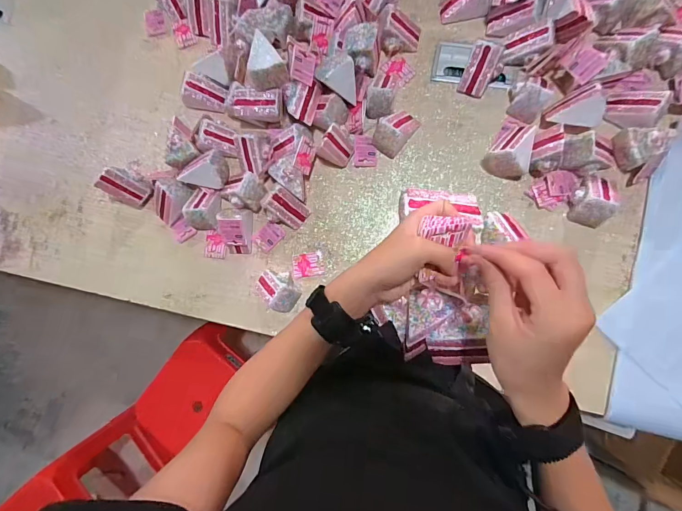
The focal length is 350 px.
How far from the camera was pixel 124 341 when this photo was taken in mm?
1613

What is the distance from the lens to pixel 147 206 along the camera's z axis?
0.723 meters

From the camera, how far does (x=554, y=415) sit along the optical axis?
28.1 centimetres

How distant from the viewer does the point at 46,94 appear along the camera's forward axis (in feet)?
2.547

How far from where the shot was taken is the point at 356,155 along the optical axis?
683 millimetres

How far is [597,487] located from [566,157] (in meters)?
0.514

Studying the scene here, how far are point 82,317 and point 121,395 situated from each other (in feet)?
1.360

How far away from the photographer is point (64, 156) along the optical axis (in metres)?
0.751

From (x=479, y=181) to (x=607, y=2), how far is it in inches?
13.66

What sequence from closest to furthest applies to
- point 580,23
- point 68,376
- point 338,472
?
point 338,472 → point 580,23 → point 68,376

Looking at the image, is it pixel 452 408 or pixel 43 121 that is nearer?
pixel 452 408

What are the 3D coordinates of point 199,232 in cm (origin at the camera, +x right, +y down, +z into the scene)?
(-28.5, -4.6, 70.8)

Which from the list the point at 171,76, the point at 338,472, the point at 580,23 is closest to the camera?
the point at 338,472

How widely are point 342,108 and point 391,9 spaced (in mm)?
197

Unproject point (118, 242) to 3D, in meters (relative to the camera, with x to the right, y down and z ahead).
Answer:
(-0.471, -0.028, 0.745)

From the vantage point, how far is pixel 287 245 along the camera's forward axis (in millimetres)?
687

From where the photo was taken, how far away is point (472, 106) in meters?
0.674

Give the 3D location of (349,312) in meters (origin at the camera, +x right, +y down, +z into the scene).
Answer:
(0.008, 0.054, 0.335)

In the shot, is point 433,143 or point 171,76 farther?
point 171,76

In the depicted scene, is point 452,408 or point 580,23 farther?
point 580,23

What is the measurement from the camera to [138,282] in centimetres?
72.9

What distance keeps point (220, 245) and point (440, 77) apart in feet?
1.753

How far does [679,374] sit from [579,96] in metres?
0.505
